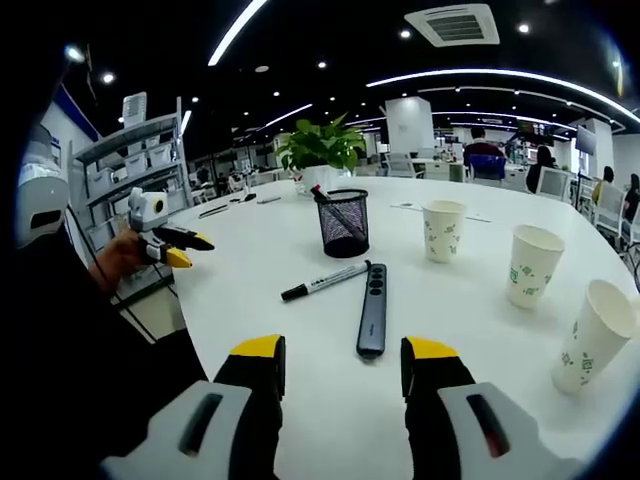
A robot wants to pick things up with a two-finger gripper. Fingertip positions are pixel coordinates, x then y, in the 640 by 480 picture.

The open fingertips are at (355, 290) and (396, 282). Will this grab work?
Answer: Yes

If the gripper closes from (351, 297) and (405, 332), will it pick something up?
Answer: Yes

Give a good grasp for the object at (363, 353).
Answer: [[355, 297], [395, 293]]

